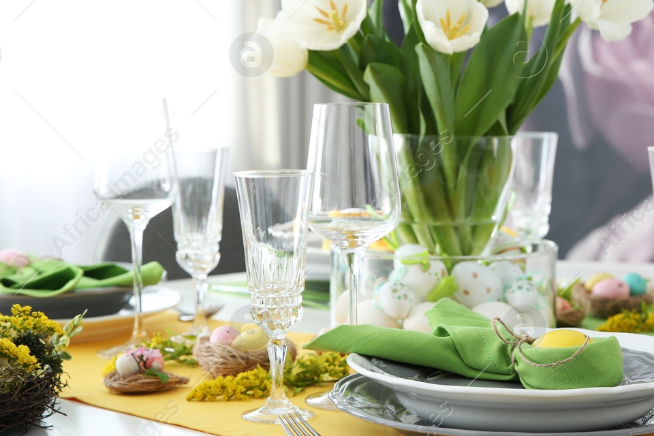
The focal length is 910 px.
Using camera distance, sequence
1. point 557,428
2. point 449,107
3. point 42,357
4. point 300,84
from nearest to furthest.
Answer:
point 557,428, point 42,357, point 449,107, point 300,84

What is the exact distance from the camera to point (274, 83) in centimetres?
379

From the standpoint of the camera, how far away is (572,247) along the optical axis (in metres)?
3.62

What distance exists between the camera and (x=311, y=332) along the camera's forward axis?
1.40m

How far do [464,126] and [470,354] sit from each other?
1.57ft

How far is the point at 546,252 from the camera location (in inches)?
45.9

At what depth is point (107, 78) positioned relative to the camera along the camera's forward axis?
3.23 meters

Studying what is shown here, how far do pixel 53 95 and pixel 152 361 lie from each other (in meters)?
2.22

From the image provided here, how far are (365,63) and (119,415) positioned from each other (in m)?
0.59

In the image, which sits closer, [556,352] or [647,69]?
[556,352]

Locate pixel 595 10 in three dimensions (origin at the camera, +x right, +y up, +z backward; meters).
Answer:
(0.37, 0.28, -1.22)

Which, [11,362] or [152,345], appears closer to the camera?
[11,362]

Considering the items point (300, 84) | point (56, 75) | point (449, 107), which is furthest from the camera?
point (300, 84)

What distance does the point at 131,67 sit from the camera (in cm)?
330

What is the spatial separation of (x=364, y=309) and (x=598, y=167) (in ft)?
8.31

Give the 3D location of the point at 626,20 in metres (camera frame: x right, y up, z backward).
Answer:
(0.42, 0.28, -1.26)

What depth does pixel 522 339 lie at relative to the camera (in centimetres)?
86

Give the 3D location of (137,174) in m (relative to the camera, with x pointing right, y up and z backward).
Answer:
(-0.26, 0.06, -1.27)

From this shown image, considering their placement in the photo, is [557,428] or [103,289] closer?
[557,428]

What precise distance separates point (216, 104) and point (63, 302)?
2295 mm

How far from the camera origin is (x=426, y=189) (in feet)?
4.14

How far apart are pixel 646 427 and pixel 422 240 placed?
0.57 meters

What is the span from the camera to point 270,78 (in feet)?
12.4
